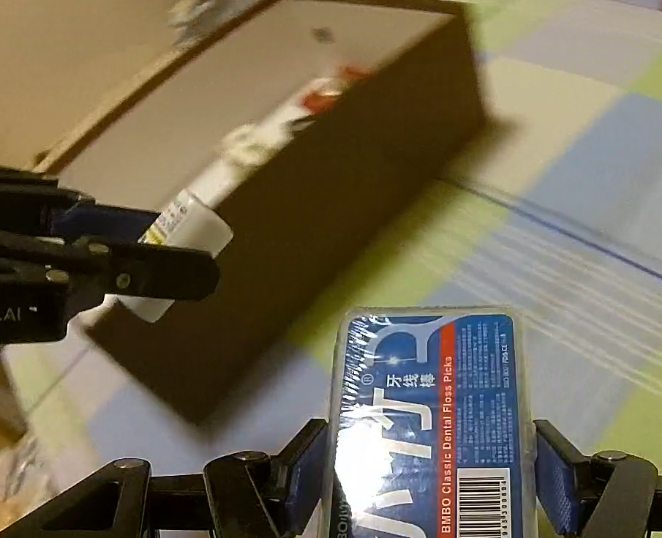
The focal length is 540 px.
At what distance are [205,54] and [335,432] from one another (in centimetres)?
47.6

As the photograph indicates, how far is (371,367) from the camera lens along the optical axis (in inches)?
5.17

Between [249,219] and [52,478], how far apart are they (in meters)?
0.27

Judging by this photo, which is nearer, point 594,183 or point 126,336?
point 126,336

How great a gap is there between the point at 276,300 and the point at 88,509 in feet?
0.98

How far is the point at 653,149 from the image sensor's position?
0.38 m

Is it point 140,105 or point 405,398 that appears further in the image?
point 140,105

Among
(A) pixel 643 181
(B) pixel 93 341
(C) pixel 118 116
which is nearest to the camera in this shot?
(B) pixel 93 341

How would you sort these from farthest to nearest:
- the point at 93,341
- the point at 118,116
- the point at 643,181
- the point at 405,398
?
1. the point at 118,116
2. the point at 643,181
3. the point at 93,341
4. the point at 405,398

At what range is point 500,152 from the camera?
0.43 m

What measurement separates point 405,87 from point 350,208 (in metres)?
0.09

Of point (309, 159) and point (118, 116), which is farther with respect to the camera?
point (118, 116)

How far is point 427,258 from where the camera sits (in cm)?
38.8

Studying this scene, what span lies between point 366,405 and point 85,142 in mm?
442

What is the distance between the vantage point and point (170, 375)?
0.33 metres

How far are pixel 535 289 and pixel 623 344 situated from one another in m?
0.07

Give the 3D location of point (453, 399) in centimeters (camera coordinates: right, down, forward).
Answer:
(2.8, 3.0, 12.1)

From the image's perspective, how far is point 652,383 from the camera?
0.873ft

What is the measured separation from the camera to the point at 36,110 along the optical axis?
1595 millimetres

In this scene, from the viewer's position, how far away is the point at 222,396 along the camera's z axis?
0.37m

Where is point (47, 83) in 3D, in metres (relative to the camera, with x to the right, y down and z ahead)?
(-0.961, -0.615, 1.576)

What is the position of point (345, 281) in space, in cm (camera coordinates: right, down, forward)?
(1.1, 0.9, 40.1)

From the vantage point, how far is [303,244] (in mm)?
369
